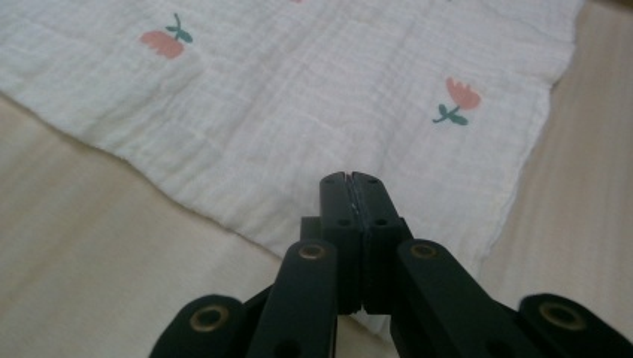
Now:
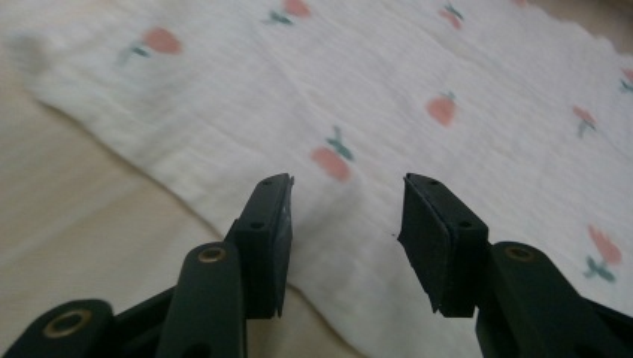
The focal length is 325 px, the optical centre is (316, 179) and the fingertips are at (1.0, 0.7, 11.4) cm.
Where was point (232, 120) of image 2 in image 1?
[58, 15]
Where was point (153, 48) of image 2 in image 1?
out of view
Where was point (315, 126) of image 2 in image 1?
[152, 14]
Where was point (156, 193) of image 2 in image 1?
out of view
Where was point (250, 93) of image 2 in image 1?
out of view
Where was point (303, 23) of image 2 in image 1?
out of view
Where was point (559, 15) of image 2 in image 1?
out of view
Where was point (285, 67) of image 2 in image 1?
out of view
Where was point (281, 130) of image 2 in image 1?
[109, 18]
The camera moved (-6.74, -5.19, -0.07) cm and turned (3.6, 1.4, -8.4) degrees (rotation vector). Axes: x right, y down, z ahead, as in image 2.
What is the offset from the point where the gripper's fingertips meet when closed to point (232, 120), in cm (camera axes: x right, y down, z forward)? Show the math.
Match in image 1: (58, 15)
Lens distortion: small
Corrected for the turn = (58, 15) rotated by (-3.6, -1.4, 8.4) degrees = (79, 2)
Shift in x = 79 - 232 = -153 px
Pixels from centre = 79 - 316 = -237 px
Depth = (focal length × move right - pixels from centre × move ahead) / shift = (325 × (-6.74) - (-237) × (-0.07)) / (-153) = (-2190.5 - 16.59) / (-153) = -2207.09 / (-153) = 14.4 cm
Right of the camera = (x - centre x) × depth / focal length = (232 - 316) × 14.4 / 325 = -3.7 cm
Down from the camera = (y - centre y) × depth / focal length = (120 - 179) × 14.4 / 325 = -2.6 cm
From the fingertips = (right, down, depth) - fingertips = (-3.7, -2.6, 14.4) - (1.0, 0.7, 11.4) = (-4.7, -3.3, 3.0) cm
Would the fingertips close on that exact spot? no
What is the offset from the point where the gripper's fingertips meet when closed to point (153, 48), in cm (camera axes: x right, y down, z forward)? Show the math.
Match in image 1: out of view, so can't triangulate
Depth ≈ 15.1 cm
Right of the camera = (x - centre x) × depth / focal length = (153 - 316) × 15.1 / 325 = -7.6 cm
Down from the camera = (y - centre y) × depth / focal length = (48 - 179) × 15.1 / 325 = -6.1 cm
From the fingertips = (right, down, depth) - fingertips = (-7.6, -6.1, 15.1) - (1.0, 0.7, 11.4) = (-8.6, -6.8, 3.7) cm
Would the fingertips close on that exact spot? no
